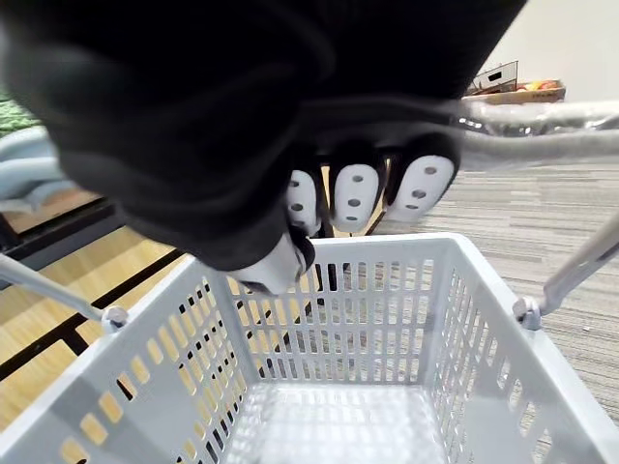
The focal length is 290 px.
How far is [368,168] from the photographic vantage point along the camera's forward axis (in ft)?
0.257

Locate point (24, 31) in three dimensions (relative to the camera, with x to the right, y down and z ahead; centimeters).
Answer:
(-3.8, -2.9, 3.8)

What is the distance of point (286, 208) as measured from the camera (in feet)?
0.303

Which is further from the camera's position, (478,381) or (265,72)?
(478,381)

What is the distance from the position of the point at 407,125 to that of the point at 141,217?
2.58 inches

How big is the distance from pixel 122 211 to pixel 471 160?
0.276 feet

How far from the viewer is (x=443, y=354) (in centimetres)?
29.0

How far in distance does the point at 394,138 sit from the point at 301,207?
3.4 cm

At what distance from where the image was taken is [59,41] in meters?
0.039

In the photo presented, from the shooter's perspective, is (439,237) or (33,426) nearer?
(33,426)

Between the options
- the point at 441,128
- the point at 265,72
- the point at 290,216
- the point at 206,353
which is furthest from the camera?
the point at 206,353

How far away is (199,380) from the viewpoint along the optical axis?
10.59 inches

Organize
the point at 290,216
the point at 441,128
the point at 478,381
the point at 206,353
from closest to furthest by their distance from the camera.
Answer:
the point at 441,128 < the point at 290,216 < the point at 478,381 < the point at 206,353

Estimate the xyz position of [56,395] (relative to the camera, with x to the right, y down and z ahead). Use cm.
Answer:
(-11.9, 7.4, 14.0)

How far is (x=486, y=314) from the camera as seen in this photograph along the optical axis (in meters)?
0.188

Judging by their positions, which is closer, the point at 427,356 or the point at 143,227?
the point at 143,227

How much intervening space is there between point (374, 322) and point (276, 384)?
0.496 ft

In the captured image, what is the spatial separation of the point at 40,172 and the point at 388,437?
35.3 centimetres

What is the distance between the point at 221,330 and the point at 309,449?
0.153 m

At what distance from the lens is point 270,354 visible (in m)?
0.356

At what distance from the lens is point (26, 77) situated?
0.139 feet

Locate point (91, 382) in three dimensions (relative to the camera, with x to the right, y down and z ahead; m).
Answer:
(-0.117, 0.077, 0.162)

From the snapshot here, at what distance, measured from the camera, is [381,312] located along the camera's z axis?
12.59 inches
